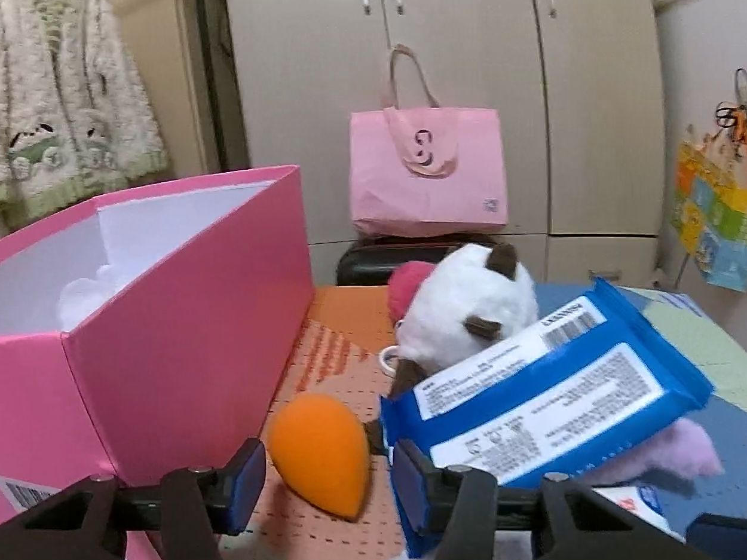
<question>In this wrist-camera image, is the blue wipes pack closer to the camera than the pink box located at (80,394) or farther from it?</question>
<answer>Farther.</answer>
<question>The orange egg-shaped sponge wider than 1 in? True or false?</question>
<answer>True.</answer>
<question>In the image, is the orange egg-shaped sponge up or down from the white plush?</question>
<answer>Down.</answer>
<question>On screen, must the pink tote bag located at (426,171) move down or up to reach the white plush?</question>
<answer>Down.</answer>
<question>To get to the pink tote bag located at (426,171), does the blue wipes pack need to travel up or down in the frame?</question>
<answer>Up.</answer>
